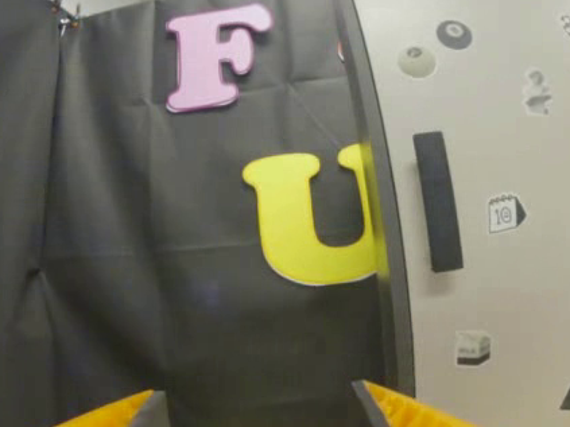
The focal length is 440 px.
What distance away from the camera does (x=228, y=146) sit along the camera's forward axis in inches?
42.53

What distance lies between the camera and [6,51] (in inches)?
39.88

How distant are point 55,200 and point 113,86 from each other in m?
0.429

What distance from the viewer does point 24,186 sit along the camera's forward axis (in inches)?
41.06

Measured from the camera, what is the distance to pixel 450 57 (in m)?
0.427

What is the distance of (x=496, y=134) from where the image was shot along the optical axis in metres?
0.401

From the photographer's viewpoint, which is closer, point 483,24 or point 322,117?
point 483,24

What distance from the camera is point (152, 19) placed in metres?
1.243

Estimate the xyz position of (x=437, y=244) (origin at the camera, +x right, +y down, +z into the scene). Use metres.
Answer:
(0.144, 0.035, 0.390)

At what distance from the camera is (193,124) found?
1.115 metres

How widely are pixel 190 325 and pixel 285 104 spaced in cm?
67.5

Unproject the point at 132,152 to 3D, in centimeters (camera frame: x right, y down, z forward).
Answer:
(-41.8, -18.5, 111.9)

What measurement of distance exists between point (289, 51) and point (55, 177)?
31.32 inches

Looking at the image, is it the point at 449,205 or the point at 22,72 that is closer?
the point at 449,205

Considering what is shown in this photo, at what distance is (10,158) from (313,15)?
0.999 m

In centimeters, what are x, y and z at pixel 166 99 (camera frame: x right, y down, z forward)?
(-33.5, -36.5, 114.6)

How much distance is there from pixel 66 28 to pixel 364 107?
4.457 ft

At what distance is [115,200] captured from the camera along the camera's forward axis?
3.570 ft

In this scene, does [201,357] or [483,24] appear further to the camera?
[201,357]

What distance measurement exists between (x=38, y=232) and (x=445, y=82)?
3.607ft

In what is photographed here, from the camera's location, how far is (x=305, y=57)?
1.120 meters
